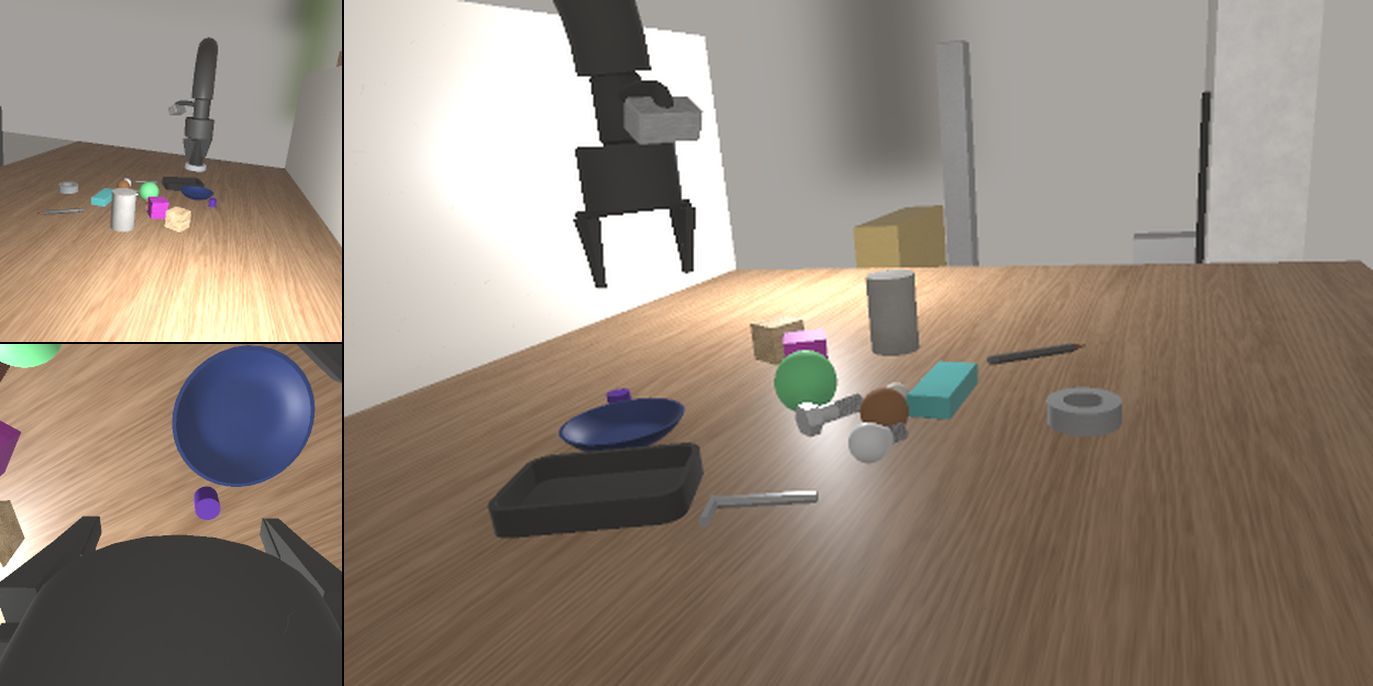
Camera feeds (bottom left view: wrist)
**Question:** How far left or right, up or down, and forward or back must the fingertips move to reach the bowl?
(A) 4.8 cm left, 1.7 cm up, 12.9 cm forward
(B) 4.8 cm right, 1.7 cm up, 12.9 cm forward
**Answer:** B

